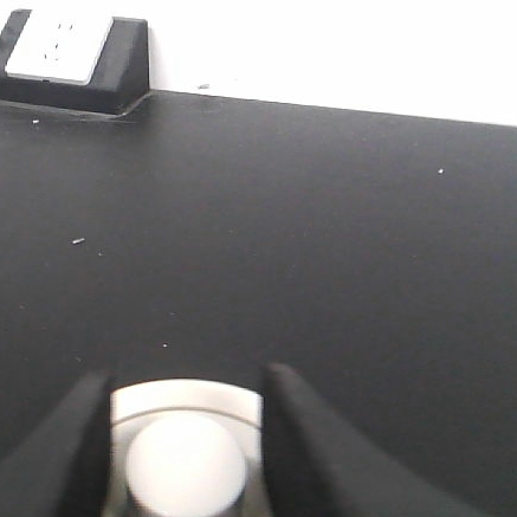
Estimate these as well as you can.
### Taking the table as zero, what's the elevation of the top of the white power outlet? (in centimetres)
6.7

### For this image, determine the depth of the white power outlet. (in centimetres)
56.9

